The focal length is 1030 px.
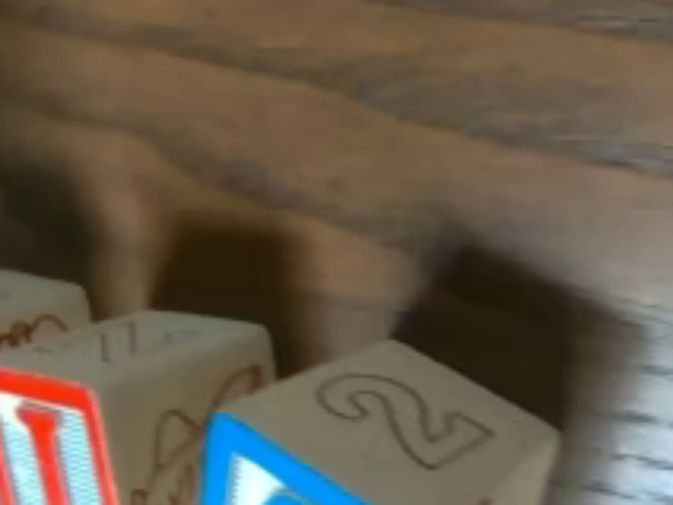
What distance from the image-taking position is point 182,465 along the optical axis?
143 mm

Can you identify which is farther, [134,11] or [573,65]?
[134,11]

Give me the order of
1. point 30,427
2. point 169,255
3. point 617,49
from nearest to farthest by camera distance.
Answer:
point 617,49 < point 30,427 < point 169,255

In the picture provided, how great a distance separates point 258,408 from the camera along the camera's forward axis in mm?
118

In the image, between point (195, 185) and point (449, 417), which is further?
point (195, 185)

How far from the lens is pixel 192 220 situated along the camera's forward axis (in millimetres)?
162

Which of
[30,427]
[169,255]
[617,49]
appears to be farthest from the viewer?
[169,255]

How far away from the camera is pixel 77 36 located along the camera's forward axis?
0.171 m

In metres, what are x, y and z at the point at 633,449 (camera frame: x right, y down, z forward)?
(0.034, 0.023, 0.115)

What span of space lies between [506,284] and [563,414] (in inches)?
0.68

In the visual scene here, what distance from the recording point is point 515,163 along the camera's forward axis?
11.9 cm

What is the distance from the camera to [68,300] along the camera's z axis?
184mm

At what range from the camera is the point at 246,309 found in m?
0.158

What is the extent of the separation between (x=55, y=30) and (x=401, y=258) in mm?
73

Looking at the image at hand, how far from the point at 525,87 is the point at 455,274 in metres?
0.025

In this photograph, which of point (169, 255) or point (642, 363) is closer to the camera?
point (642, 363)

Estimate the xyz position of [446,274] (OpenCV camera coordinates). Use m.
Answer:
(0.014, 0.003, 0.130)

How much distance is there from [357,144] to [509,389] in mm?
37

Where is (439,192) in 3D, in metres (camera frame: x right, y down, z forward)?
(0.013, -0.007, 0.128)

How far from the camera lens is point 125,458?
137 millimetres

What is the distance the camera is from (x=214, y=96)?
15.3cm

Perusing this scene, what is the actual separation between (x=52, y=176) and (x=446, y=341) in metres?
0.083

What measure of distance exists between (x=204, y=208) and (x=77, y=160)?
3.0cm
